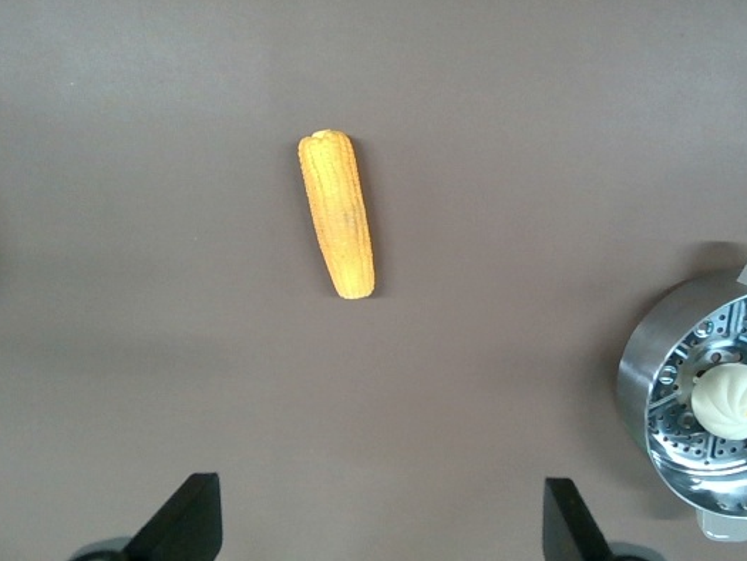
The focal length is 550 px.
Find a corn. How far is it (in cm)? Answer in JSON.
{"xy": [326, 151], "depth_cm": 47.9}
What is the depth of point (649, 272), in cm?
55.5
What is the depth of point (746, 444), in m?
0.60
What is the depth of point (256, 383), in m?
0.58
